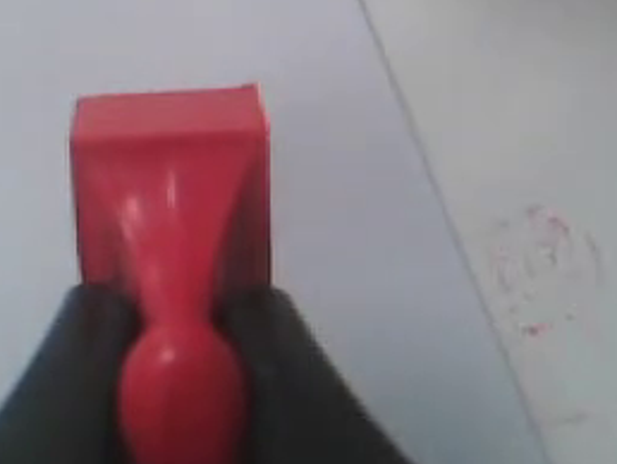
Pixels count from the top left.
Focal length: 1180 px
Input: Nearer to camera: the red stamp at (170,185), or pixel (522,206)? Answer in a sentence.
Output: Comparing the red stamp at (170,185) and pixel (522,206), the smaller distance from the camera belongs to the red stamp at (170,185).
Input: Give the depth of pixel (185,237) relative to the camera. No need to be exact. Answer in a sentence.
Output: Seen from the camera, pixel (185,237) lies at a depth of 11 cm.
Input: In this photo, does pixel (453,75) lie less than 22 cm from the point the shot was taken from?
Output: yes
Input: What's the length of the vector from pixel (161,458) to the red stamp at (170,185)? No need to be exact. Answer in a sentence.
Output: The direct distance between pixel (161,458) and the red stamp at (170,185) works out to 3 cm.
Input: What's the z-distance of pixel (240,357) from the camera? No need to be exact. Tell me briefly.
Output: Pixel (240,357) lies at roughly 11 cm from the camera.
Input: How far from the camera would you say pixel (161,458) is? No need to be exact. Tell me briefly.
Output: Looking through the camera, pixel (161,458) is about 10 cm away.
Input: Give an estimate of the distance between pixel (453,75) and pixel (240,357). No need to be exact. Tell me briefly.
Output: As the crow flies, pixel (453,75) to pixel (240,357) is 8 cm.
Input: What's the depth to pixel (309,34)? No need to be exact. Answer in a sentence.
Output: From the viewpoint of this photo, pixel (309,34) is 17 cm away.
